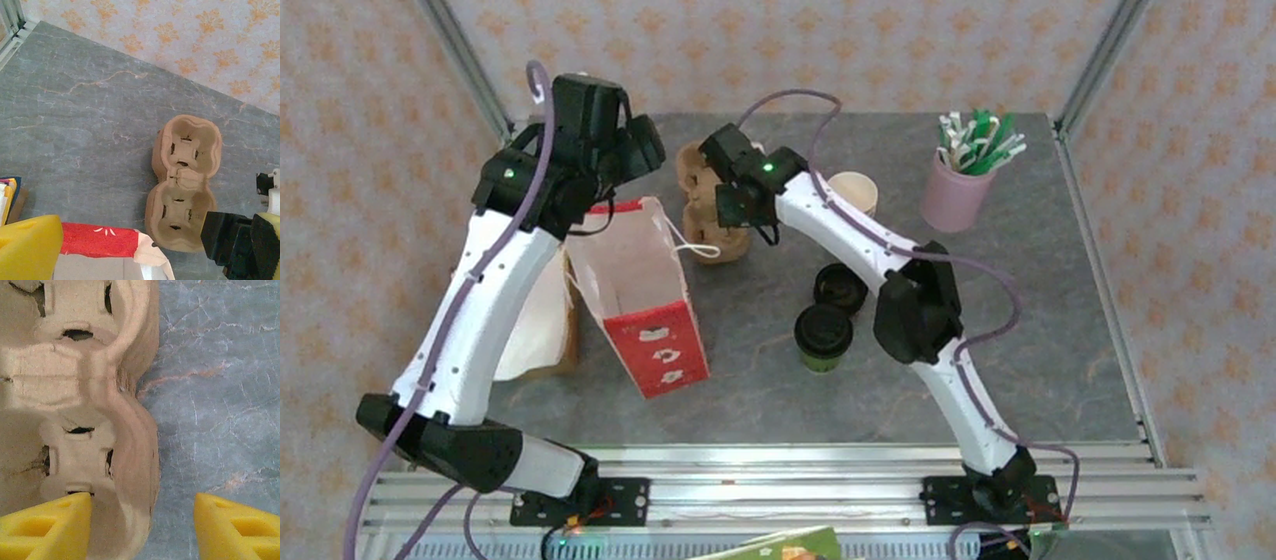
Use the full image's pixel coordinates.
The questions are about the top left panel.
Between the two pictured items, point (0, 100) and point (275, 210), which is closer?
point (275, 210)

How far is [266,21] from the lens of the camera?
40.7 centimetres

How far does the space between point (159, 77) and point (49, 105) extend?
0.854 feet

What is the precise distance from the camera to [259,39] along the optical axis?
44.0 centimetres

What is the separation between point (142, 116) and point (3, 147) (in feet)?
0.904

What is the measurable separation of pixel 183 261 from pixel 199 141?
0.218 meters

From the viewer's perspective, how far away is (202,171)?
394 mm

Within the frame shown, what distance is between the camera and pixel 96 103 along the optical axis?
504 mm

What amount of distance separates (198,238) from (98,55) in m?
0.453

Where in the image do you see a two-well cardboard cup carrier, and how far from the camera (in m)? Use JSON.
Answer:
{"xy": [181, 186], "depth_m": 0.361}

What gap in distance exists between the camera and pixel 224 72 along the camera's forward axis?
1.745 ft

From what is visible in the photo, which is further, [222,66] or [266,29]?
[222,66]

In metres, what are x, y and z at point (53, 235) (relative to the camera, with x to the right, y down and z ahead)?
(-0.033, 0.037, 0.091)

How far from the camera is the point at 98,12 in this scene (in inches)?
19.70

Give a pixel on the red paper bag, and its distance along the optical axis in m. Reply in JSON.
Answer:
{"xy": [96, 240], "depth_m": 0.181}

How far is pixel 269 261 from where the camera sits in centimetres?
7.7

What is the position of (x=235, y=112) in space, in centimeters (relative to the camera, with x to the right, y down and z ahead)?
(24.4, -6.9, 56.9)

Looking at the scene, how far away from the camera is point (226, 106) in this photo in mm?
572

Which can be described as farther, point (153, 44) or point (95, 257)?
point (153, 44)
